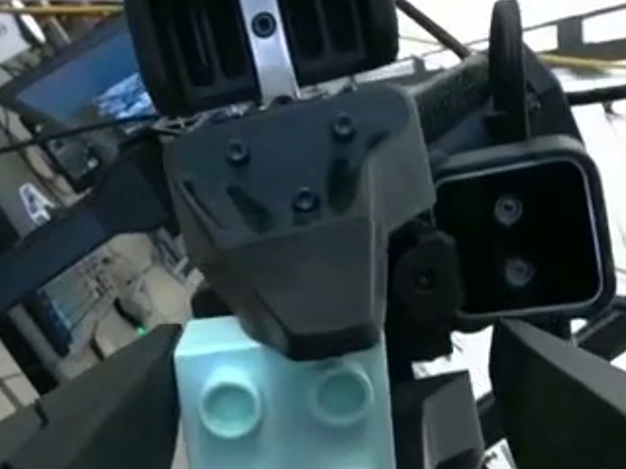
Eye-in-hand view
From the viewpoint of this photo, point (79, 165) is 1191 millimetres away.
Of point (73, 91) and point (311, 30), the camera is farther from point (73, 91).
Point (189, 193) sits 135 millimetres from the camera.
Of the two, point (501, 236) and point (605, 350), the farther is point (605, 350).
The distance separating point (73, 91) and point (501, 236) is roughly 799 millimetres.
Point (95, 387) lies at roughly 78 millimetres from the camera.
